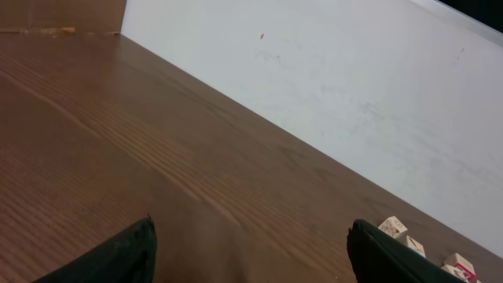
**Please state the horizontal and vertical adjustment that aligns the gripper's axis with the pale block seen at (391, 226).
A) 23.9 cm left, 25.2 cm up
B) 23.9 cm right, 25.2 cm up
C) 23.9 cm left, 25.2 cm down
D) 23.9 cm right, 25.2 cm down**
D

